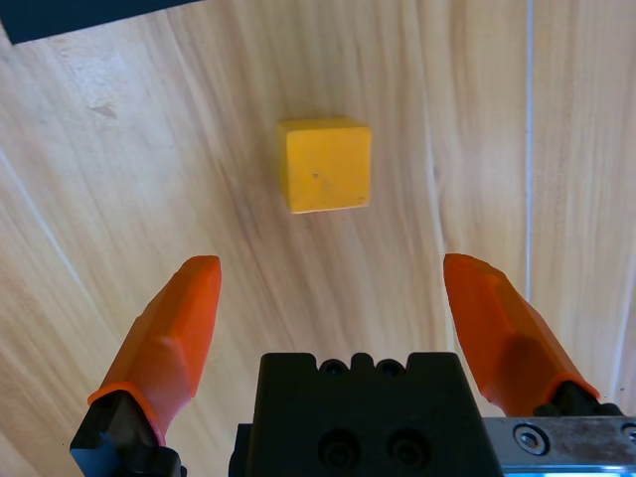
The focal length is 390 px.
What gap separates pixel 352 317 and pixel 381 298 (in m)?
0.02

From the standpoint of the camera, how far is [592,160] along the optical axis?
26.5cm

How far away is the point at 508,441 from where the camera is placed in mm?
74

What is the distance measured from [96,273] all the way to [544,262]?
1.001 ft

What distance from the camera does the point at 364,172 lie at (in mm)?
189

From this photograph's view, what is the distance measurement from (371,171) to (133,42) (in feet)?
0.45

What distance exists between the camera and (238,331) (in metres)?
0.26

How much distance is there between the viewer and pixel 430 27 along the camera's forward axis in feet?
0.68

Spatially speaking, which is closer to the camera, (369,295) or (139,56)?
(139,56)

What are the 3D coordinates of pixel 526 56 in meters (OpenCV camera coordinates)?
(0.122, -0.111, 0.225)

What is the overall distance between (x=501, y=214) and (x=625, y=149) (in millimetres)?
100

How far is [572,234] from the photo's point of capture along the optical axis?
28.8cm

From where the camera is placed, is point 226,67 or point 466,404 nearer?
point 466,404

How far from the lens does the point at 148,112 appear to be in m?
0.19

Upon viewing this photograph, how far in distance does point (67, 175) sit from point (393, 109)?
0.18 metres

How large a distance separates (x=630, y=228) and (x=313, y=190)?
27.0 centimetres

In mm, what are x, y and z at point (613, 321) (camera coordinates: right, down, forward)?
(261, 66, 339)

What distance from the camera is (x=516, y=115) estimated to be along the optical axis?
0.24 metres

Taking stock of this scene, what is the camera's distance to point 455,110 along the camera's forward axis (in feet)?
0.75

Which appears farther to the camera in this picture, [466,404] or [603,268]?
[603,268]

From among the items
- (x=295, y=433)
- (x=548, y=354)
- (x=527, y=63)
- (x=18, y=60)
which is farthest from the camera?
(x=527, y=63)

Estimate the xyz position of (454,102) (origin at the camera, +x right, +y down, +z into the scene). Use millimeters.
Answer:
(80, -84, 226)

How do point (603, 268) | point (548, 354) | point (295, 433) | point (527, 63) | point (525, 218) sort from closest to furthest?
point (295, 433) → point (548, 354) → point (527, 63) → point (525, 218) → point (603, 268)
